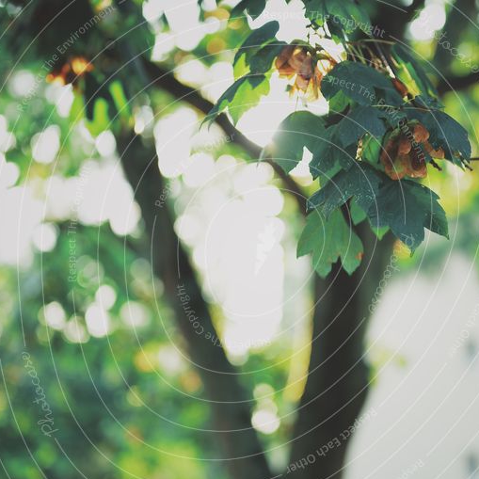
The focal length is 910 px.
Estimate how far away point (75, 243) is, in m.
2.638
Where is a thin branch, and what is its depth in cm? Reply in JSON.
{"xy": [221, 122], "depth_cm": 206.1}
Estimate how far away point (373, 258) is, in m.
2.120
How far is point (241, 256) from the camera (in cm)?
211.6
